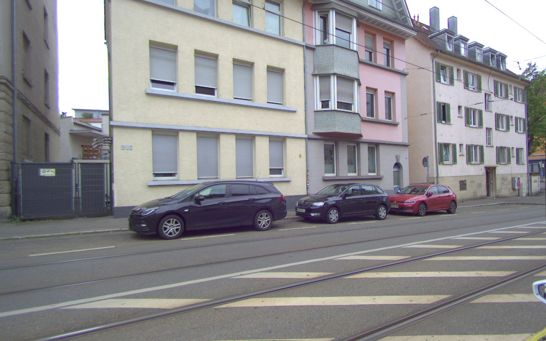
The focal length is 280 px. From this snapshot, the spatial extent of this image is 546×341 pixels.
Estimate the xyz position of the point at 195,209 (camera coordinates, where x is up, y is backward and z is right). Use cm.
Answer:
(-93, -741, -211)

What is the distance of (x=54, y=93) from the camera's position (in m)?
17.9

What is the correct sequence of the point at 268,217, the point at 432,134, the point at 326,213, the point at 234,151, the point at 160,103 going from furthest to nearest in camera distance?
1. the point at 432,134
2. the point at 234,151
3. the point at 160,103
4. the point at 326,213
5. the point at 268,217

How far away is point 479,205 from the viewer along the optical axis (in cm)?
1760

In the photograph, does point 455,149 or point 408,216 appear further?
point 455,149

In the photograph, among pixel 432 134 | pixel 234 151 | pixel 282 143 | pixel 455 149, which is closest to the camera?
pixel 234 151

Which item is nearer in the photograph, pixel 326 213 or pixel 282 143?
pixel 326 213

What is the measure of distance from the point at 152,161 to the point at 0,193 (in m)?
4.49

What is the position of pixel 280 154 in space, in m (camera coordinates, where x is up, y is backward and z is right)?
(0.88, -13.82, 0.26)

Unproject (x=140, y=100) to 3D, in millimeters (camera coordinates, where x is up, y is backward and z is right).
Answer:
(2569, -10380, -5012)

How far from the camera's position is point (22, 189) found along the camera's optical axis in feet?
30.3

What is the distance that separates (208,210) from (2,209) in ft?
22.1

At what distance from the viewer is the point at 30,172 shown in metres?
9.32

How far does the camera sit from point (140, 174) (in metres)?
10.3

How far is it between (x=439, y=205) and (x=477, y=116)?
49.0 feet

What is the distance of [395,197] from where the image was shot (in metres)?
13.3

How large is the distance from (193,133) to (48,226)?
18.0 feet

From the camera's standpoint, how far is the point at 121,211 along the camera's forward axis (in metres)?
9.96

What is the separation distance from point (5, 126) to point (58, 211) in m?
3.06

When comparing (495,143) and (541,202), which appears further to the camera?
(495,143)

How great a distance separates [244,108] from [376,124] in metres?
8.91

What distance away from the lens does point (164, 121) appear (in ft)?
35.5

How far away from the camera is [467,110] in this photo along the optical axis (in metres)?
23.4
